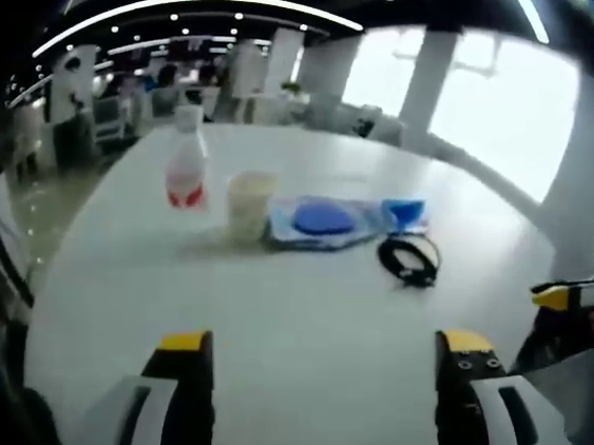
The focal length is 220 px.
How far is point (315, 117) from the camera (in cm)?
209.6
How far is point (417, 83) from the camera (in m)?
2.306
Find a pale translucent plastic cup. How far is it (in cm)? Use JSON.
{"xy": [250, 188], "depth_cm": 25.7}
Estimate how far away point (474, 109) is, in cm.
179.3
